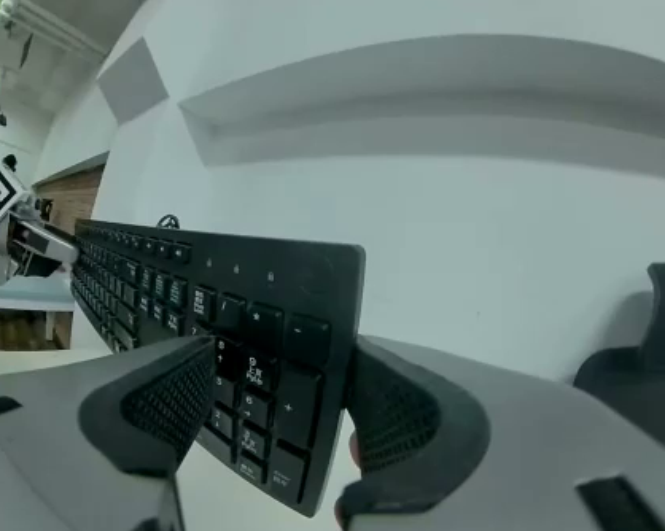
In the depth comparison of pixel column 172, row 11 and pixel column 83, row 69, the closer one is pixel column 172, row 11.
In the depth comparison of pixel column 110, row 142 and pixel column 401, row 81, the closer one is pixel column 401, row 81.
As far as I can tell, pixel column 255, row 19 is 0.40 meters from the camera.
Measured from the camera, pixel column 325, row 185 is 0.51 meters away.
Pixel column 379, row 261 is at a depth of 0.47 meters.
Pixel column 83, row 69 and pixel column 255, row 19 are 2.71 meters apart.
The Euclidean distance from pixel column 379, row 261 to pixel column 401, row 81 measures 0.37 meters.
